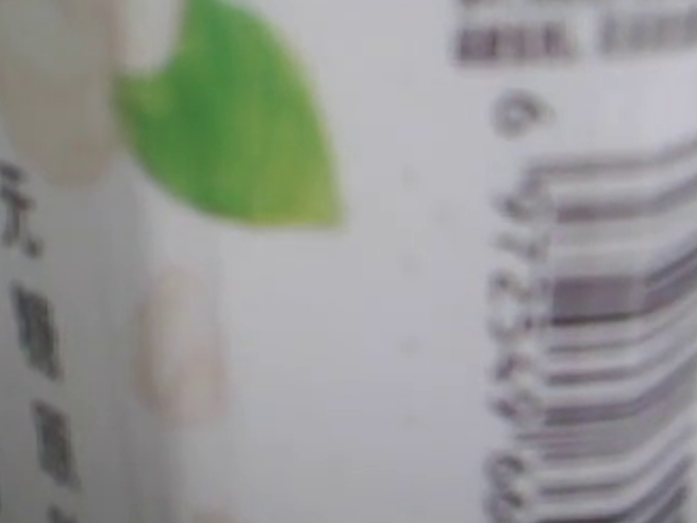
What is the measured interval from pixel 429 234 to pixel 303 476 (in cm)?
1.4

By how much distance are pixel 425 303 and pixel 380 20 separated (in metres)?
0.014

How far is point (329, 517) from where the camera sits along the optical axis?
0.056m

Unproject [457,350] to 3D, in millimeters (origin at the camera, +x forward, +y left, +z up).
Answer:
(53, -6, -4)

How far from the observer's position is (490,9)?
0.048 metres

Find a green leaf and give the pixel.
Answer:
(239,121)

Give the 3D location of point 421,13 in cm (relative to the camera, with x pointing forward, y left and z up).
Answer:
(4.7, -0.3, 1.1)

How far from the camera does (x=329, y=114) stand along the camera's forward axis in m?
0.049

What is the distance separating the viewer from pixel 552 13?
0.048 meters

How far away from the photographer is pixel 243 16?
0.155 feet

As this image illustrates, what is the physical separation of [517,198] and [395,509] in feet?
0.058

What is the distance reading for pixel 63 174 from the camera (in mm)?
52

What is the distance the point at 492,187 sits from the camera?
0.051m

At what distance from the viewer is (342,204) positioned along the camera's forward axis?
0.165 ft
